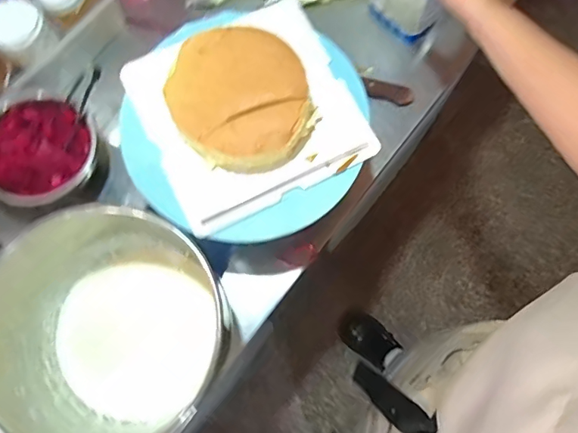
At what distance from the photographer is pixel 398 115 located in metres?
0.742

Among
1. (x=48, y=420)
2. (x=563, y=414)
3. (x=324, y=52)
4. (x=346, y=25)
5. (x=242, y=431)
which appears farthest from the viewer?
(x=242, y=431)

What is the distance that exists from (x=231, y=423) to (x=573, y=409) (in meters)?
1.255

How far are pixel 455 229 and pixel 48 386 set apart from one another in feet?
4.004

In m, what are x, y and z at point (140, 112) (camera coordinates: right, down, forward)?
(-0.176, -0.124, 0.590)

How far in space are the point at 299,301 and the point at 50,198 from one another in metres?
0.874

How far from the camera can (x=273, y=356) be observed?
1389 mm

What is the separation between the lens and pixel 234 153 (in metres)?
0.513

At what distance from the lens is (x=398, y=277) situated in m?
1.443

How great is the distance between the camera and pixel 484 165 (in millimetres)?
1528

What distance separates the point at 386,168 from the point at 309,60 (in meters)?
0.202

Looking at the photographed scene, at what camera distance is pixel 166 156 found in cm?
57.7

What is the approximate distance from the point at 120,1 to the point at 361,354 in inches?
42.08

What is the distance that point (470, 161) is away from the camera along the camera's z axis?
1.536m

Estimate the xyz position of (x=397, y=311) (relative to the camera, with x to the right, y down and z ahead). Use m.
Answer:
(0.322, 0.281, 1.422)

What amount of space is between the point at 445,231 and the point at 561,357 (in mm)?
1268

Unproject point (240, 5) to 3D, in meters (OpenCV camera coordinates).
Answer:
(-0.078, -0.343, 0.801)

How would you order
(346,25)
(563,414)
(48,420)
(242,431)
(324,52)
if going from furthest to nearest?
(242,431) > (346,25) > (324,52) > (48,420) > (563,414)

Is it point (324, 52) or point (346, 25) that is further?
point (346, 25)

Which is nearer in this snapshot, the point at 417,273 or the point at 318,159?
the point at 318,159

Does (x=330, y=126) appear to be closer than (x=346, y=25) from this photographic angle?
Yes

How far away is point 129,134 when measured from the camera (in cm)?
58.7

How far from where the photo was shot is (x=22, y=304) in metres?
0.565
